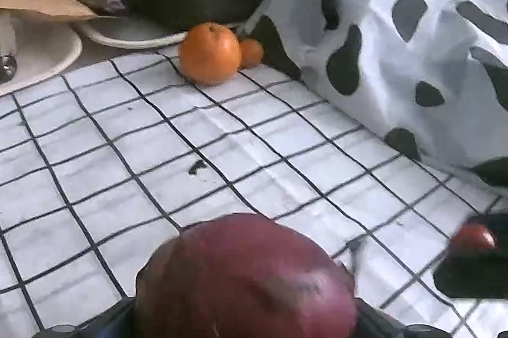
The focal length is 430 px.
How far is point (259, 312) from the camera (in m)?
0.10
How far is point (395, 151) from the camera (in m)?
0.32
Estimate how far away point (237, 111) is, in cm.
32.8
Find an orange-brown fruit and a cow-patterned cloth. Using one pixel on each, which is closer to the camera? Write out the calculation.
Orange-brown fruit: pixel (209, 52), depth ≈ 32.6 cm
Cow-patterned cloth: pixel (506, 15), depth ≈ 37.2 cm
Comparison: 32.6 < 37.2
Answer: orange-brown fruit
